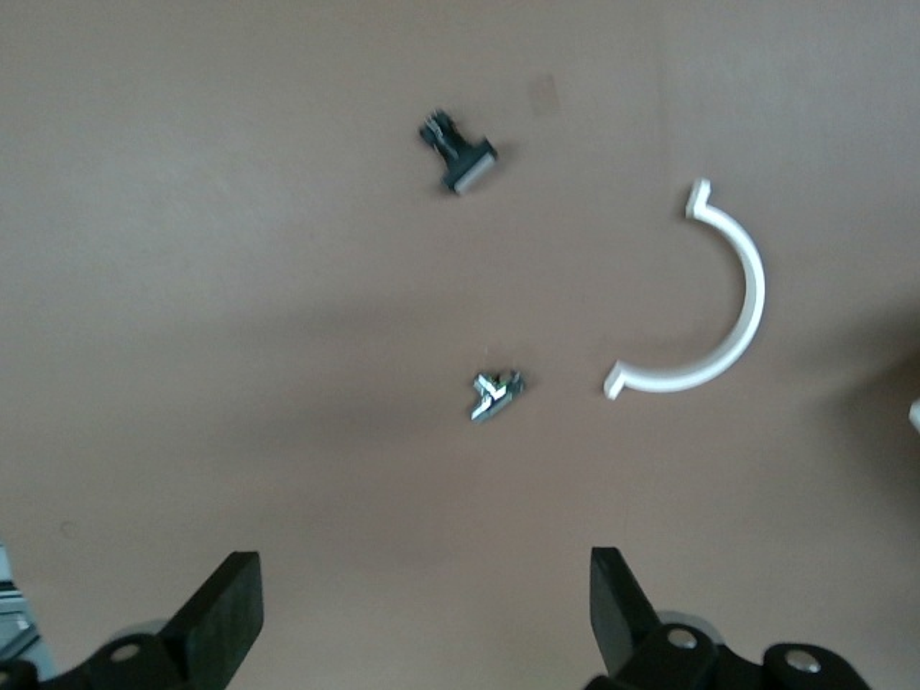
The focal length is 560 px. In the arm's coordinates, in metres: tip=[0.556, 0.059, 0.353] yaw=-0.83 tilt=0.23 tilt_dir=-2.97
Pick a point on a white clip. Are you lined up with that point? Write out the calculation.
White clip: at (755, 293)
Where the gripper would land: (501, 311)
Offset right in the picture ≈ 0.213 m
Offset up in the picture ≈ 0.019 m
Picture right, in the arm's axes = (cos(yaw), sin(yaw)) = (cos(-0.83), sin(-0.83)) = (0.675, -0.738)
Picture up, in the arm's axes = (-sin(yaw), cos(yaw)) = (0.738, 0.675)
Move = offset right × picture right + offset up × picture up = 0.213 × (0.675, -0.738) + 0.019 × (0.738, 0.675) = (0.158, -0.144) m
New position = tip + move = (0.556, 0.059) + (0.158, -0.144) = (0.714, -0.085) m
Distance to move = √(0.158² + (-0.144)²) = 0.214 m
Lined up (within 0.02 m)? 0.214 ≥ 0.02, so no
